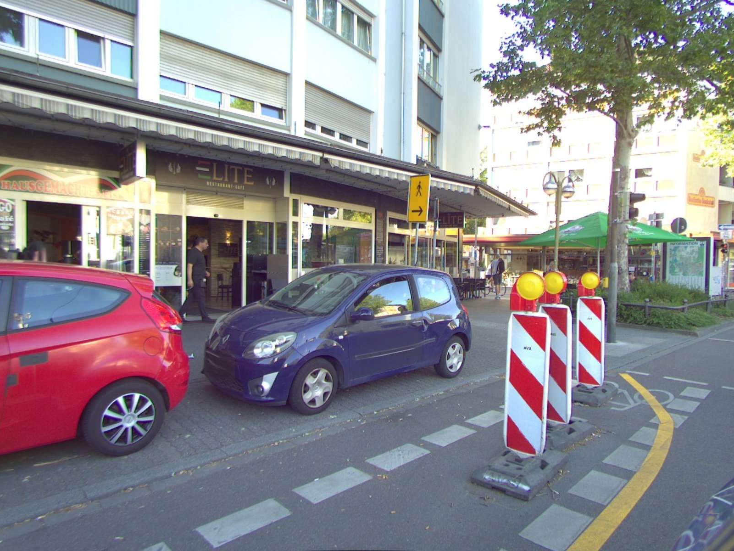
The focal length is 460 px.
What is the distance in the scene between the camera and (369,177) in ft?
39.9

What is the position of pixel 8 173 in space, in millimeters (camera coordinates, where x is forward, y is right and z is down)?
(7466, -5964, -1624)

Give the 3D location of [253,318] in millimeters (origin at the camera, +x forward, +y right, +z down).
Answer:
(4852, -1216, 438)

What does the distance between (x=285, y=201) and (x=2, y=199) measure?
18.3 ft

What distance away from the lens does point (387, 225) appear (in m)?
14.8

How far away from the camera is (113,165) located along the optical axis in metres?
8.47

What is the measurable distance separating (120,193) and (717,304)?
16.5 m

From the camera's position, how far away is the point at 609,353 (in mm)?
7830

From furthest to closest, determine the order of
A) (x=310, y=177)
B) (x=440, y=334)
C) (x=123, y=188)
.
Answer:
(x=310, y=177) > (x=123, y=188) > (x=440, y=334)

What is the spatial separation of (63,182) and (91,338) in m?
6.08

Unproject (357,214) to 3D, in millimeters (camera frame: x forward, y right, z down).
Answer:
(13841, -309, -1794)

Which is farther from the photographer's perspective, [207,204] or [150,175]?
[207,204]

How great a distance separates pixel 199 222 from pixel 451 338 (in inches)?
574

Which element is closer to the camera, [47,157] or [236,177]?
[47,157]

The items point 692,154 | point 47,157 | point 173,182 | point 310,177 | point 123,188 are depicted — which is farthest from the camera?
point 692,154

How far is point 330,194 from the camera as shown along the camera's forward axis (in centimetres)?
1230

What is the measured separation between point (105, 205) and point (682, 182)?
32.9 metres

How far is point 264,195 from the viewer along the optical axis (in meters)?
11.5

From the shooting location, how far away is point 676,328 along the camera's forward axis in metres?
10.6

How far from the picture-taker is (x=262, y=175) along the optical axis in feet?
34.7

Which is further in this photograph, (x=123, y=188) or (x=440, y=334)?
(x=123, y=188)

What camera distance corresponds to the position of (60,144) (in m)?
7.92

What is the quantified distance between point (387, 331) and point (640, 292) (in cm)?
964
